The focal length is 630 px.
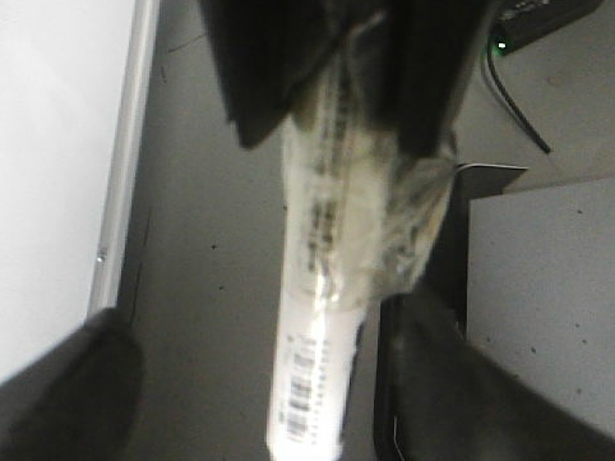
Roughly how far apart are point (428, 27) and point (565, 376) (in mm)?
623

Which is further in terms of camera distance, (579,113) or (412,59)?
(579,113)

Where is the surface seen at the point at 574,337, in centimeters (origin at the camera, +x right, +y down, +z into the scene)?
(25.2, 10.1, 61.9)

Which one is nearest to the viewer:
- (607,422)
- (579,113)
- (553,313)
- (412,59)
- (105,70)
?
(412,59)

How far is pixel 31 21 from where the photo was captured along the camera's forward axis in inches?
12.33

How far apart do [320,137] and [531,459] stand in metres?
0.046

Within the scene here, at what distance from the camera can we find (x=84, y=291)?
34.9 centimetres

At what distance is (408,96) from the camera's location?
78mm

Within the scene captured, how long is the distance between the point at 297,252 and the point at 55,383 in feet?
0.126

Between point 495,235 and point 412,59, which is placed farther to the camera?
point 495,235

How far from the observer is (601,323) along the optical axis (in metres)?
0.586

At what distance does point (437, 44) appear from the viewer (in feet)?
0.239

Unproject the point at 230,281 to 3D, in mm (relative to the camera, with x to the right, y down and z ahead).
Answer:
(-111, 74, 902)

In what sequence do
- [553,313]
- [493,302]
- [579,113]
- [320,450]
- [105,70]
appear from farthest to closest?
[579,113] > [493,302] > [553,313] > [105,70] > [320,450]

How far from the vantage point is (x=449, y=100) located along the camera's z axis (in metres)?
0.079

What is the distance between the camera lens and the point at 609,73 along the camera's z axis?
1060mm

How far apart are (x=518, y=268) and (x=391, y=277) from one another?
0.666 m

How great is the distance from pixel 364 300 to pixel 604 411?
55.7 cm

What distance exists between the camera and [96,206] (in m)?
0.351

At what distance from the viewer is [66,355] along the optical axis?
0.293ft

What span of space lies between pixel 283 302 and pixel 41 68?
0.891 ft

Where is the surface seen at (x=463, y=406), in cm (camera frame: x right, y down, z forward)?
(2.1, 2.4, 8.9)

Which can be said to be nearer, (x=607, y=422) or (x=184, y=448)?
(x=607, y=422)
